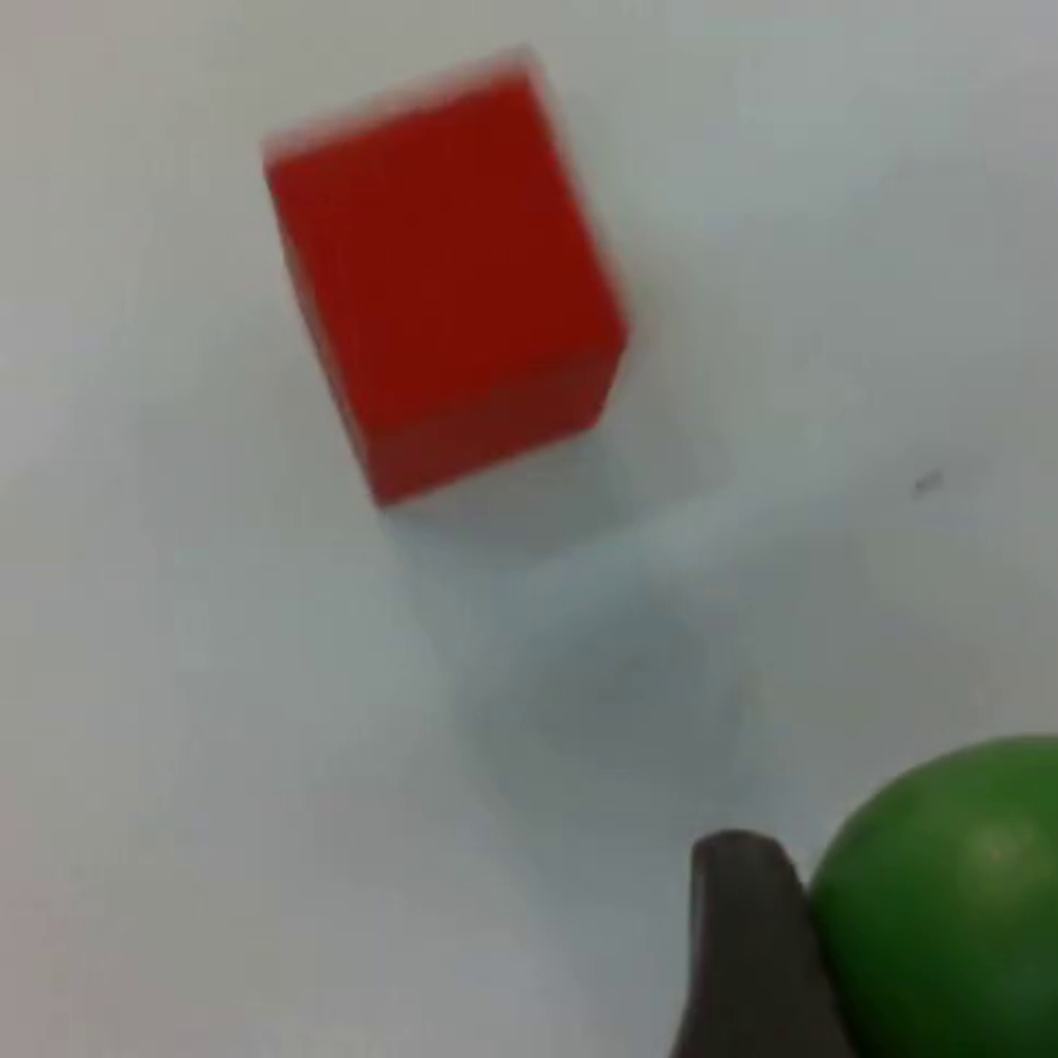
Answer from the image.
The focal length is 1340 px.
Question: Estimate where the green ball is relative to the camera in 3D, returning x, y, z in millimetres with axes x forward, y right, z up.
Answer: (98, 36, -24)

